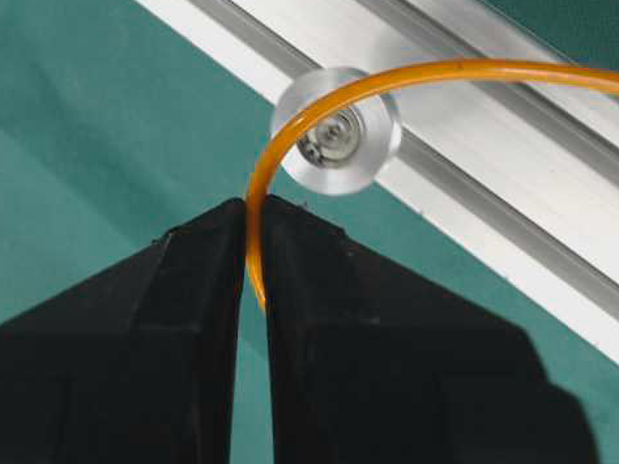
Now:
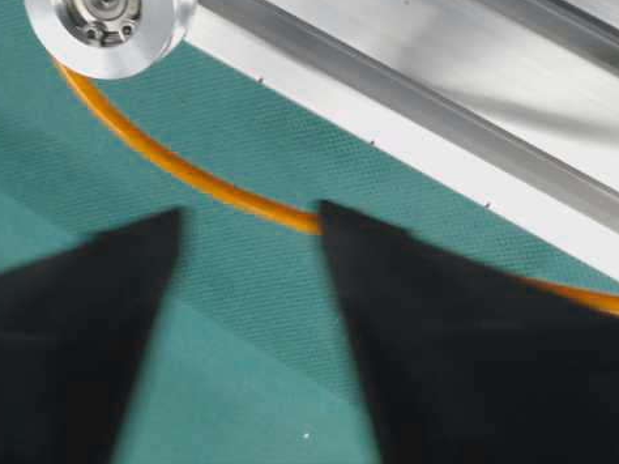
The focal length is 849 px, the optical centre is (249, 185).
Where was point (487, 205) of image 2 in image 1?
[593, 340]
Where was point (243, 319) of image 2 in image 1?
hidden
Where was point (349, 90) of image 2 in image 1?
[492, 230]
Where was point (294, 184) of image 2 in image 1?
hidden
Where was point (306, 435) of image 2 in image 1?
out of view
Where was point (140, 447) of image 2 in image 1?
out of view
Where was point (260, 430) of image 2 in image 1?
out of view
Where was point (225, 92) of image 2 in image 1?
[375, 214]
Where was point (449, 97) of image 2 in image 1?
[574, 248]
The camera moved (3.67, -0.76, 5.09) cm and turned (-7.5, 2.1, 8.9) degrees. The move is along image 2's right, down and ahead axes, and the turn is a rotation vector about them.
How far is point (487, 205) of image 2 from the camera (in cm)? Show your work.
In image 1: (593, 340)
Lens distortion: small
With the camera's turn undone = (593, 340) rotated by (7.5, -2.1, -8.9) degrees = (565, 175)
Disparity in x = 565 - 487 = 78 px
Pixels from centre = 565 - 249 = 316 px
Depth = (focal length * move right - pixels from centre * move ahead) / disparity = (849 * 3.67 - 316 * 5.09) / 78 = (3115.83 - 1608.44) / 78 = 1507.39 / 78 = 19.3 cm
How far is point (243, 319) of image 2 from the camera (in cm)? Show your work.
In image 1: hidden, so can't triangulate
Estimated depth ≈ 26.1 cm
